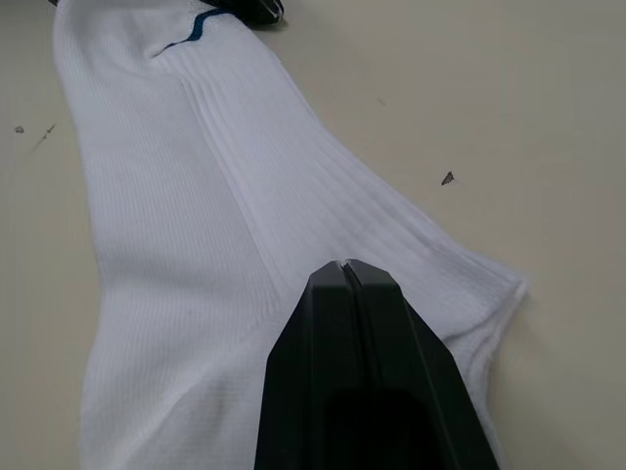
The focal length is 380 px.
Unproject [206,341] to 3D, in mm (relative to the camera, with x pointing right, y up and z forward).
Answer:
(-26, -26, 93)

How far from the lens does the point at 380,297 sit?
0.072 meters

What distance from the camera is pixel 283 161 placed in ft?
0.418

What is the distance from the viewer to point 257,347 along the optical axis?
91 mm

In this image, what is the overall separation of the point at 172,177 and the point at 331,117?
6.3cm

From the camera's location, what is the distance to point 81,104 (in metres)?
0.150

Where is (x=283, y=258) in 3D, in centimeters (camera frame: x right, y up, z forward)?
(-0.8, -0.7, 10.6)

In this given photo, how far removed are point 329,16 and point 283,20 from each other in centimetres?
2.3

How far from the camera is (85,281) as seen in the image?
0.111 meters

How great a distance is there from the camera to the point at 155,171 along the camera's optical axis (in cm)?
12.6

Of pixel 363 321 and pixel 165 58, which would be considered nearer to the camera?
pixel 363 321

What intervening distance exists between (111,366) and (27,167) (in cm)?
9.3

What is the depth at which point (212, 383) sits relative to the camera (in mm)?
85

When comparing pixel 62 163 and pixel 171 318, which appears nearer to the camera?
pixel 171 318

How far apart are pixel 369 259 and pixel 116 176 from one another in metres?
0.087

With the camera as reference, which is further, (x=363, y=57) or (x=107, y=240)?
(x=363, y=57)

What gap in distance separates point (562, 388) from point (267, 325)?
0.236 ft

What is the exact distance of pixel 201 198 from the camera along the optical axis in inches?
4.72

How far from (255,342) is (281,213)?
39 millimetres

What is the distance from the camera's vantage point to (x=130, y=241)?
0.109 m

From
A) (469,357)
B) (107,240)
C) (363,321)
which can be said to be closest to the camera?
(363,321)

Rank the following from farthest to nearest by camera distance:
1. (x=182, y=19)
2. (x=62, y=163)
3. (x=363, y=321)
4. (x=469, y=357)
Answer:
(x=182, y=19), (x=62, y=163), (x=469, y=357), (x=363, y=321)

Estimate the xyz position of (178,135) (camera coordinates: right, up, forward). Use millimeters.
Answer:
(-48, 35, 138)
